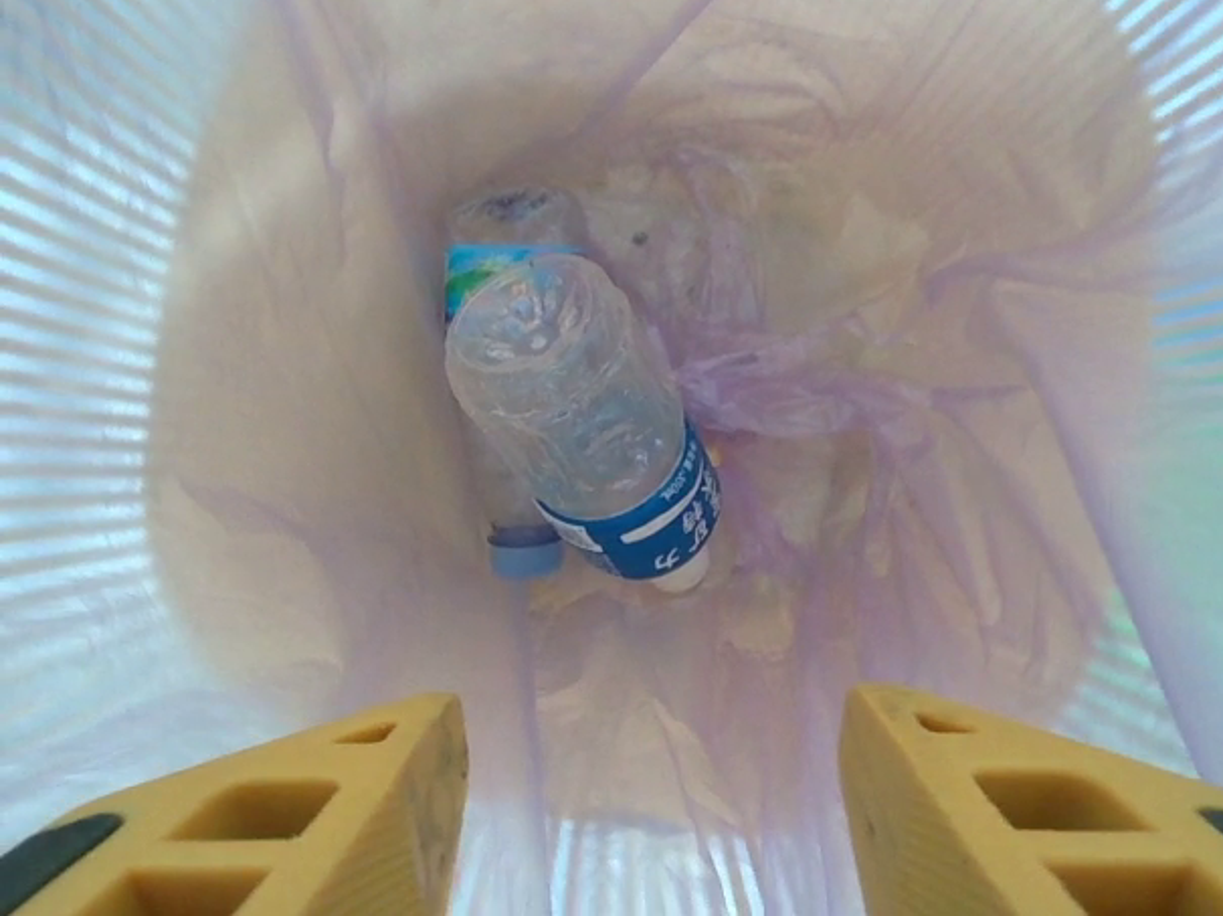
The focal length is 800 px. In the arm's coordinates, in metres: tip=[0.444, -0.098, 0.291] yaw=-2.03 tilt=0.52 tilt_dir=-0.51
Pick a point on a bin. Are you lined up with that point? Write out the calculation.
Bin: at (1013, 158)
Going straight down, the gripper lands at: (638, 570)
Error right in the image ≈ 0.111 m
Error up in the image ≈ 0.123 m
Image right, in the arm's axes = (cos(yaw), sin(yaw)) = (cos(-2.03), sin(-2.03)) = (-0.443, -0.896)
Image up, in the arm's axes = (-sin(yaw), cos(yaw)) = (0.896, -0.443)
Move = error right × image right + error up × image up = 0.111 × (-0.443, -0.896) + 0.123 × (0.896, -0.443) = (0.061, -0.154) m
Goal = tip + move = (0.444, -0.098) + (0.061, -0.154) = (0.505, -0.252) m
Length of the move = √(0.061² + (-0.154)²) = 0.166 m
Lined up (within 0.02 m)? 0.166 ≥ 0.02, so no
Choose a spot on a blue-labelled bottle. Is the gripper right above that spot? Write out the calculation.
Blue-labelled bottle: at (558, 379)
Going straight down, the gripper lands at: (638, 570)
Error right in the image ≈ -0.024 m
Error up in the image ≈ 0.064 m
Image right, in the arm's axes = (cos(yaw), sin(yaw)) = (cos(-2.03), sin(-2.03)) = (-0.443, -0.896)
Image up, in the arm's axes = (-sin(yaw), cos(yaw)) = (0.896, -0.443)
Move = error right × image right + error up × image up = -0.024 × (-0.443, -0.896) + 0.064 × (0.896, -0.443) = (0.068, -0.007) m
Goal = tip + move = (0.444, -0.098) + (0.068, -0.007) = (0.512, -0.105) m
Length of the move = √(0.068² + (-0.007)²) = 0.068 m
Lined up (within 0.02 m)? 0.068 ≥ 0.02, so no
